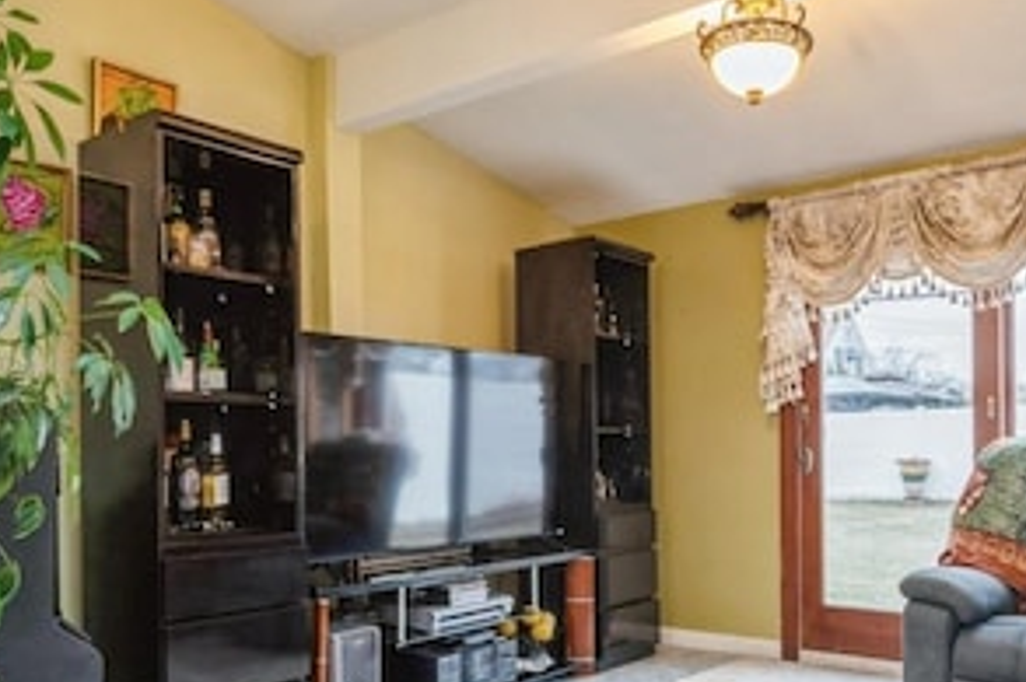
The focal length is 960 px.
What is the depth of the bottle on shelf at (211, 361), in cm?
312.5
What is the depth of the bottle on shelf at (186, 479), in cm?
311.3
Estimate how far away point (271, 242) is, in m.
3.268
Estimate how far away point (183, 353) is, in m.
3.013
